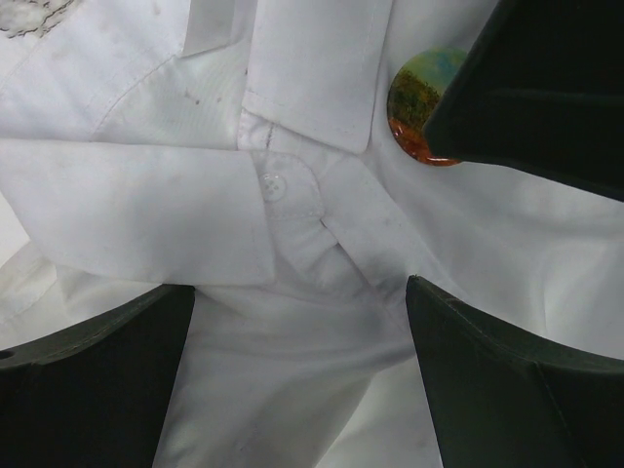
### Find the depth of the collar at pixel (312,68). In cm, please.
14.6 centimetres

### depth of the spot at (54,37)
In cm, please.
14.2 centimetres

### What's the range from the camera to the spot at (179,373), in cm?
14.4 centimetres

### how far away is the spot at (426,330) from the camera in this shot
In cm, please.
12.6 centimetres

### Camera-to-spot at (208,136) range, in cm?
15.0 centimetres

### What distance separates the collar at pixel (312,68) from the spot at (179,373), in cm?
12.7 centimetres

